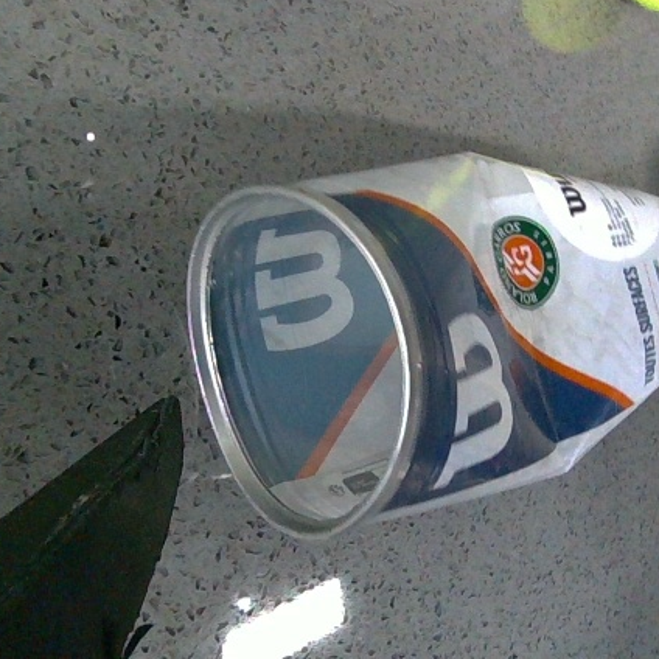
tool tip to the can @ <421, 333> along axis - 1.8 cm
